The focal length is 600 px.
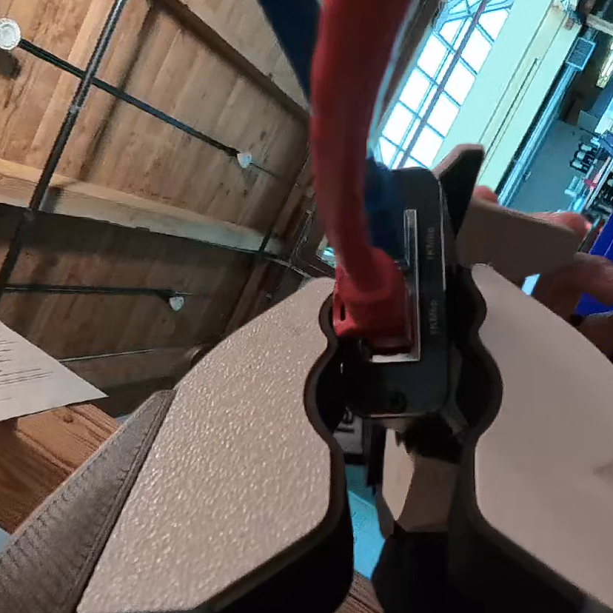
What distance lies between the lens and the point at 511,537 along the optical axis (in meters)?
0.07

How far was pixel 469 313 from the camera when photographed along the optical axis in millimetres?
113

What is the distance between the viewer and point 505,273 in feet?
0.63

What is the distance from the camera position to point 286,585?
0.226ft

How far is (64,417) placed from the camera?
1.10 m

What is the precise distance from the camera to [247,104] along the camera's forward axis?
4.79 metres

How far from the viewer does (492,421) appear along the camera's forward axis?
8.3cm

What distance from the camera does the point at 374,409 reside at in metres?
0.13
